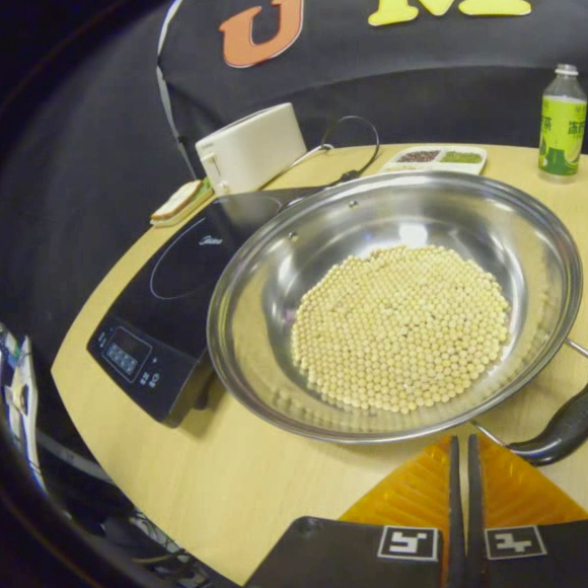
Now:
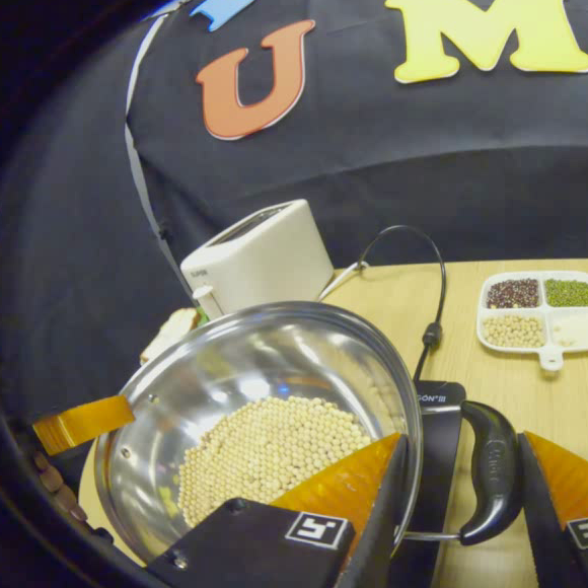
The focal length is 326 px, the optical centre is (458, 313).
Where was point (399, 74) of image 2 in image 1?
[372, 19]
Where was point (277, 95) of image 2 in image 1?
[280, 37]
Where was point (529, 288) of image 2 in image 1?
[432, 154]
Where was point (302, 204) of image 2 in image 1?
[287, 105]
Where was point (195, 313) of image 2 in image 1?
[199, 183]
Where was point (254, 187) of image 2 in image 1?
[257, 98]
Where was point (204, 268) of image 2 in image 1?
[213, 143]
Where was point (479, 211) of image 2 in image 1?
[424, 113]
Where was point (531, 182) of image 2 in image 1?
[467, 92]
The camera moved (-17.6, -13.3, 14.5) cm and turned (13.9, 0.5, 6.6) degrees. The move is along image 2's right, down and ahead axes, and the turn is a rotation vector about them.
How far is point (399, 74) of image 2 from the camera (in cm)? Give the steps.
Same point in image 1: (372, 19)
Lens distortion: too large to triangulate
Estimated depth ≈ 42.4 cm
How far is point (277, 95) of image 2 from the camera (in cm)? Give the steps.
Same point in image 1: (280, 37)
Lens distortion: too large to triangulate
Estimated depth ≈ 41.6 cm
